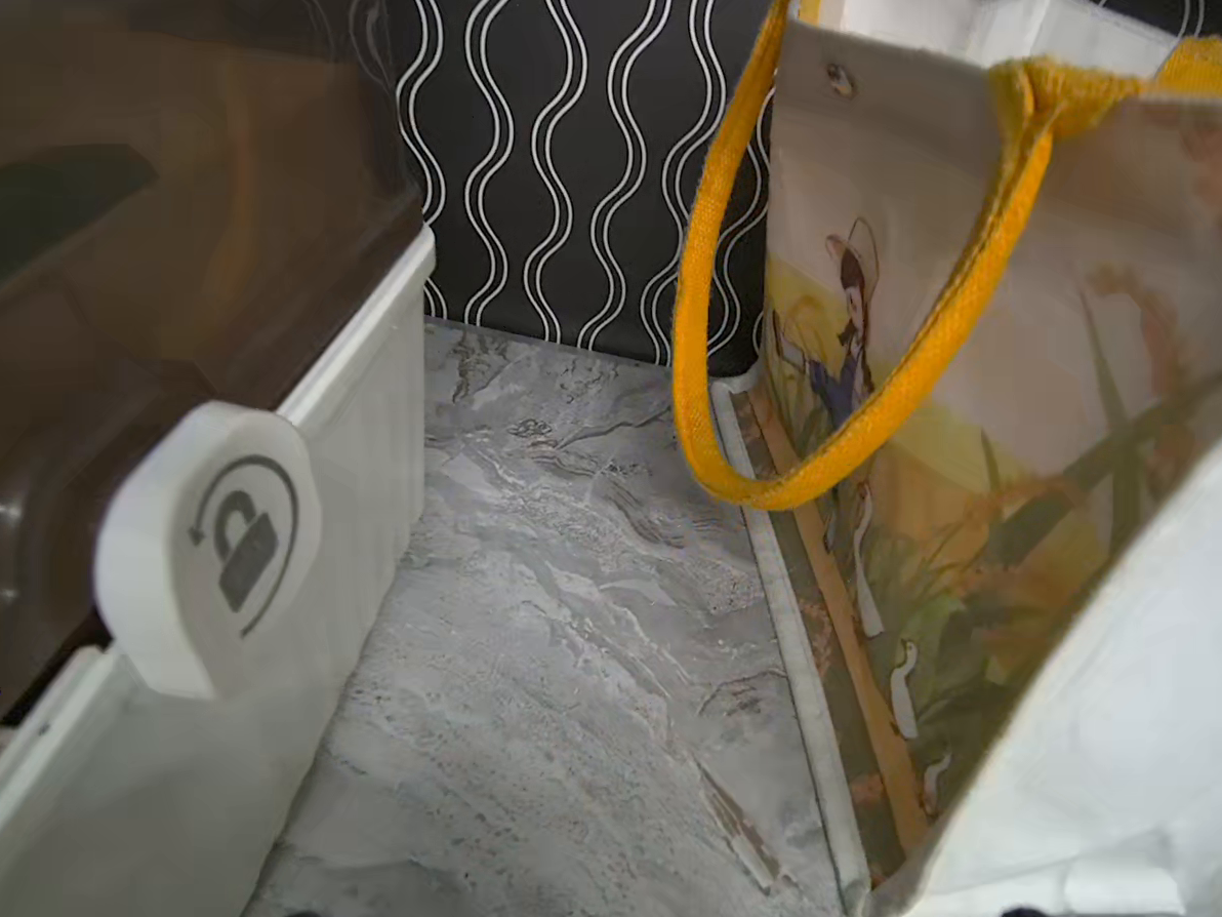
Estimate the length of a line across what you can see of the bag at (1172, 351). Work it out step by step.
True size ≈ 33.4 cm
Edges: (1172, 39), (1172, 910)
Size in pixels = 910 − 39 = 871 px
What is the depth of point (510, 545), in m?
0.331
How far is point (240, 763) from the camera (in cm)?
17.9
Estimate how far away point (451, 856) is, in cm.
23.4
